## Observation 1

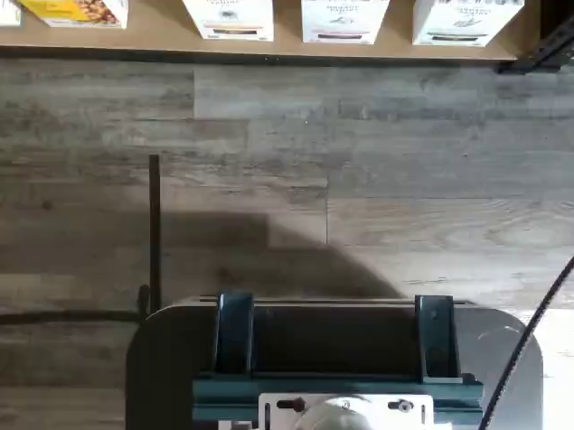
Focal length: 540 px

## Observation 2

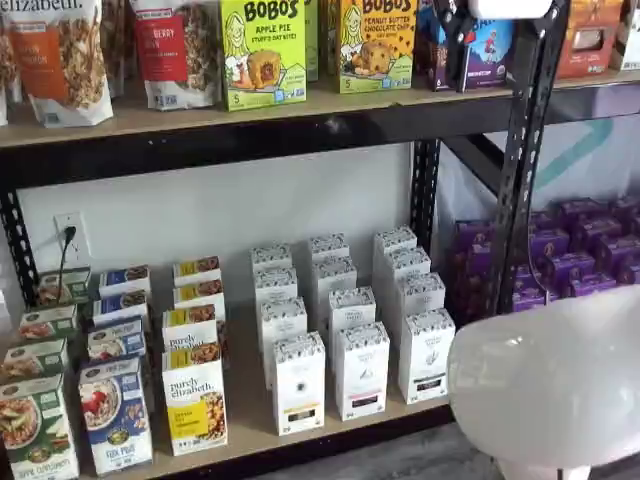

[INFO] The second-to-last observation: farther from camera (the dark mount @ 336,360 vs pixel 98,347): pixel 98,347
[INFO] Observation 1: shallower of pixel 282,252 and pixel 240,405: pixel 240,405
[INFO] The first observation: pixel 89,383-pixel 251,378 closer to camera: pixel 251,378
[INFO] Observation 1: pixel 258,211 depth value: 99.9 centimetres
